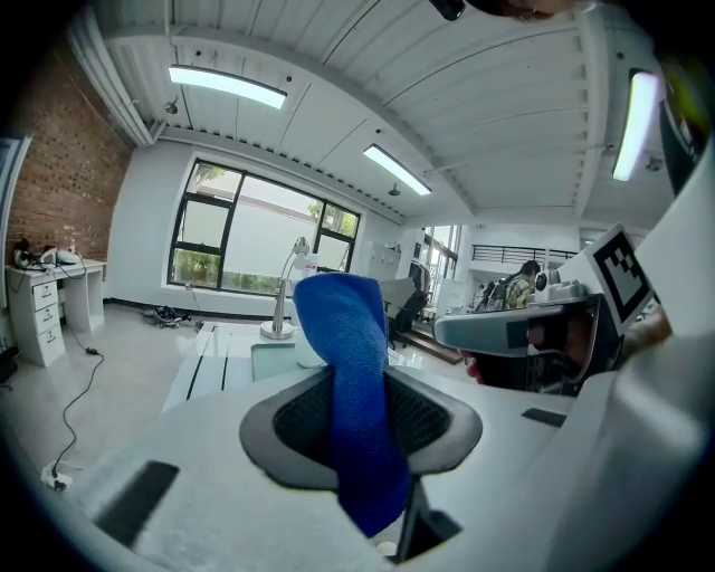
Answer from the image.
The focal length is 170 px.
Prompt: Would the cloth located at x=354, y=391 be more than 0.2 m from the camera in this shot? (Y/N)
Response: N

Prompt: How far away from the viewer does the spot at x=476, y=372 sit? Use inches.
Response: 5.2 in

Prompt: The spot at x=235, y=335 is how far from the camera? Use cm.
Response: 56.6 cm

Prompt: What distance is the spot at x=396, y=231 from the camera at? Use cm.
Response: 431.4 cm

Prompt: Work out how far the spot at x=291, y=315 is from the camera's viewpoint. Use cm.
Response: 301.0 cm

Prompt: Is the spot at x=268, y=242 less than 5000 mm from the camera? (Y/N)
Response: Y

